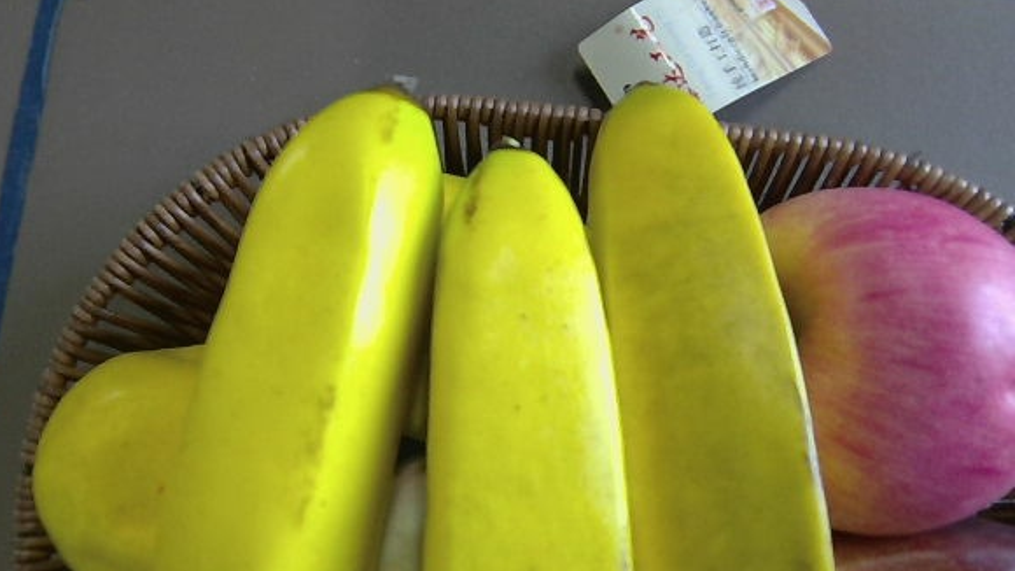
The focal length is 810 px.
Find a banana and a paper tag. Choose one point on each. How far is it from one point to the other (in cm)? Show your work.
Banana: at (527, 529), depth ~ 13.7 cm
Paper tag: at (732, 27), depth ~ 25.5 cm
Gap across the image ~ 14.9 cm
Depth gap = 25.5 - 13.7 = 11.8 cm
Distance = sqrt(gap across the image**2 + depth gap**2) = sqrt(14.9**2 + 11.8**2) = 19.0 cm
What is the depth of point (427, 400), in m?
0.163
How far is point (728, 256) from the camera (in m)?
0.163
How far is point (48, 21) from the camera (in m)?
0.279
